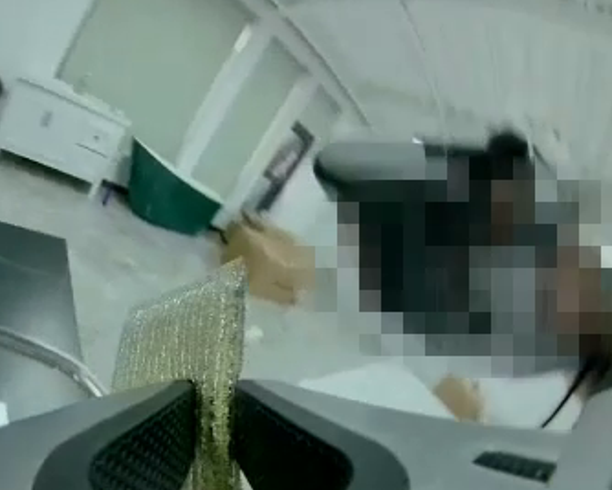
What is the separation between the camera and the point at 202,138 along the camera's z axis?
3.08m

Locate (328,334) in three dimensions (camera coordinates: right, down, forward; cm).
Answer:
(28.7, 101.9, 316.9)

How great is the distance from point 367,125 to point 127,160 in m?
4.04

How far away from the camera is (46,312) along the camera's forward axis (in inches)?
7.90

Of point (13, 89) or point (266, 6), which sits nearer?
point (13, 89)

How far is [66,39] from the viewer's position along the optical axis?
61.22 inches

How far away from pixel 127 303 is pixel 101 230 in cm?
83.2

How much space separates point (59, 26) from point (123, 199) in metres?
1.89

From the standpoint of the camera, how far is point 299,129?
4285mm

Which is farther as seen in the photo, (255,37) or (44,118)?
(255,37)

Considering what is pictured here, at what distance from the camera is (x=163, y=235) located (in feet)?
8.20

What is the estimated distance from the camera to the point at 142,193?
2.34 metres

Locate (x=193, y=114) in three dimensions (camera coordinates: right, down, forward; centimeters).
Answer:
(-127.1, -159.6, 294.4)

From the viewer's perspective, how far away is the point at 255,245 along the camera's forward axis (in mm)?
2797

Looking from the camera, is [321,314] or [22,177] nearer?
[22,177]

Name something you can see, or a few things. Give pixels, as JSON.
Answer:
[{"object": "gold mesh cloth", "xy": [189, 345]}]

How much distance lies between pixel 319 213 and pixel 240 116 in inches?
77.39

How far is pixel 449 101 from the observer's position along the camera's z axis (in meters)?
3.07
